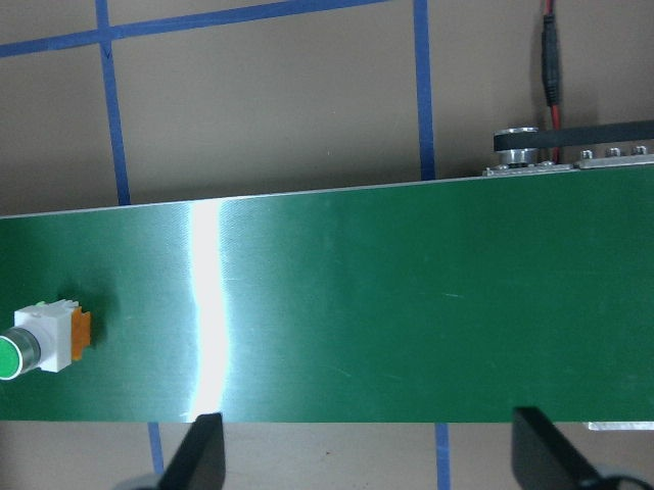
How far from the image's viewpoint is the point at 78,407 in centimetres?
33.6

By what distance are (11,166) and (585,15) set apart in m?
0.45

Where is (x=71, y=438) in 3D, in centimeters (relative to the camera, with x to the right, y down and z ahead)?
(-23.3, 17.4, 42.1)

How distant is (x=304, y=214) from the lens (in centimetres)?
29.3

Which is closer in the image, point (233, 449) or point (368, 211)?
point (368, 211)

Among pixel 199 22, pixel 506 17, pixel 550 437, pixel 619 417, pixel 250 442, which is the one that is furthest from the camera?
pixel 250 442

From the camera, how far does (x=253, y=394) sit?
315 millimetres

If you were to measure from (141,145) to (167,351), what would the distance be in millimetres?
164

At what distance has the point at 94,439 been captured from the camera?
16.44 inches

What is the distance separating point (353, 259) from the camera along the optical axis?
0.29 m

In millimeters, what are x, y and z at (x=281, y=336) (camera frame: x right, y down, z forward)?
(-32, 60, 307)

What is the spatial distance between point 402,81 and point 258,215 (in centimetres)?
14.3

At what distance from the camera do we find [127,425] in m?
0.41

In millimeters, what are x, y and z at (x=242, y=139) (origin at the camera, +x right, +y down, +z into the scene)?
(-67, -80, 359)

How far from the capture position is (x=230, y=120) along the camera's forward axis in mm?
358

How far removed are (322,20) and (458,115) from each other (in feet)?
0.39

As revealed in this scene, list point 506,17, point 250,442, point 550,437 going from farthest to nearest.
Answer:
1. point 250,442
2. point 506,17
3. point 550,437

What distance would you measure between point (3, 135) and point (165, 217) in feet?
0.64

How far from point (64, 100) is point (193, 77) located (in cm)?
11.1

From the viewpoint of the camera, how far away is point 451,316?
0.29 m

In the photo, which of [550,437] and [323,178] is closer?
[550,437]

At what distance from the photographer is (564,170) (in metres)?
0.26

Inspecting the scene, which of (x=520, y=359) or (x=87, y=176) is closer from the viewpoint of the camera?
(x=520, y=359)
